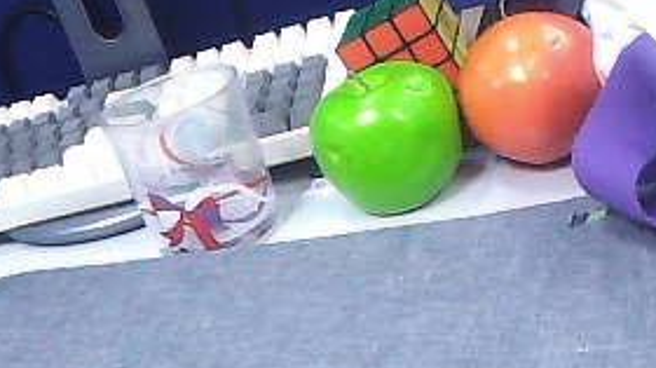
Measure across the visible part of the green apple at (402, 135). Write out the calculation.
True size ≈ 7.9 cm
Edge pixels: (312, 147), (461, 128)
Size in the image = sqrt((461 - 312)^2 + (147 - 128)^2) = 150 px
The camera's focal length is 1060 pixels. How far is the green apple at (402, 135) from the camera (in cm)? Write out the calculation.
Depth = focal length * true size / size in the image = 1060 * 7.9 / 150 = 55.8 cm
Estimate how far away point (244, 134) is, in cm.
58.3
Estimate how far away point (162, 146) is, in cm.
56.0
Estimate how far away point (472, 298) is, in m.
0.43
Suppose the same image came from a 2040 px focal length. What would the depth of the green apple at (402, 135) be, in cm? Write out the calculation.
Depth = focal length * true size / size in the image = 2040 * 7.9 / 150 = 107.4 cm
